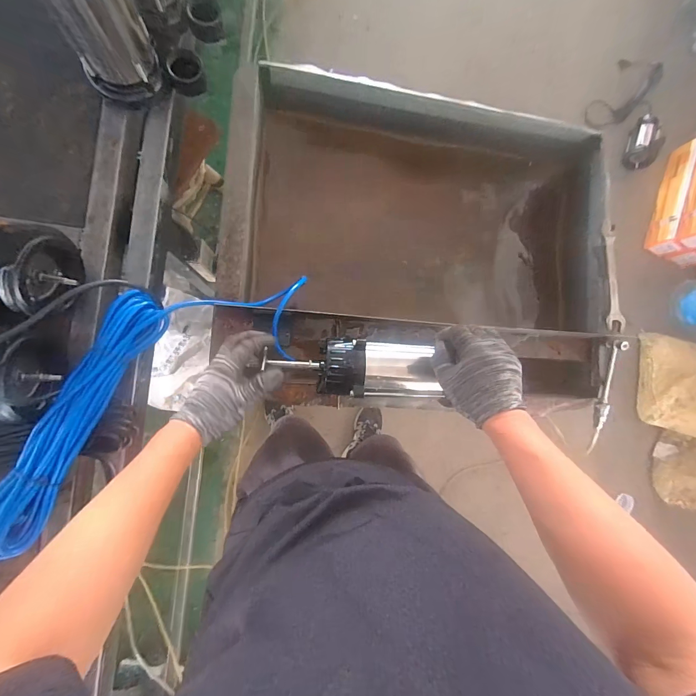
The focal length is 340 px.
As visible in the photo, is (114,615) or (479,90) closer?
(114,615)

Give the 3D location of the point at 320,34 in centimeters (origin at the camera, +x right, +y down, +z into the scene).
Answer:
(-11.0, -125.3, 136.8)

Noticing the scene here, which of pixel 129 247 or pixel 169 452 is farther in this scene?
pixel 129 247

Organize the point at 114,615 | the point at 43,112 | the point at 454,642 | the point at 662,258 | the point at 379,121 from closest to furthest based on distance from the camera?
the point at 454,642 < the point at 114,615 < the point at 43,112 < the point at 379,121 < the point at 662,258

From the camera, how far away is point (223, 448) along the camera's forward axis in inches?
49.12

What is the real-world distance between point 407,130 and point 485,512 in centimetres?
132.4

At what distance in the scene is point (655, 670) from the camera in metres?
0.268

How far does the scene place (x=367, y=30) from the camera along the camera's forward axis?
1382 mm

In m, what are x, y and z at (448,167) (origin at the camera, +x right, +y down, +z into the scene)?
(0.227, -0.408, 0.772)

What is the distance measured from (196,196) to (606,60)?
1.867 m

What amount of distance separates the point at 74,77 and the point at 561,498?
2.872 feet

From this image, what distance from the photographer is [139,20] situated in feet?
1.559

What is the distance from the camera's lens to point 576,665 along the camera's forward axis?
0.206 meters

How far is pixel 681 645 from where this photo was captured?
0.264 meters

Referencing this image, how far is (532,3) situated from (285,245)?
1.856m

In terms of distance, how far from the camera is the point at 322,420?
1345mm

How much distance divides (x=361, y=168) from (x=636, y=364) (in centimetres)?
152.6

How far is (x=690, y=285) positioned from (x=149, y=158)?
206.7 cm

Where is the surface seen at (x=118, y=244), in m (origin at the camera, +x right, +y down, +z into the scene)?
(-0.366, -0.165, 0.545)

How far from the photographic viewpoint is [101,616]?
0.985 ft

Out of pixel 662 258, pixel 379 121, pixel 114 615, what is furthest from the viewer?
pixel 662 258

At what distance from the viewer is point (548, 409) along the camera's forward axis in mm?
658

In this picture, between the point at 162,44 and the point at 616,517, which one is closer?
the point at 616,517
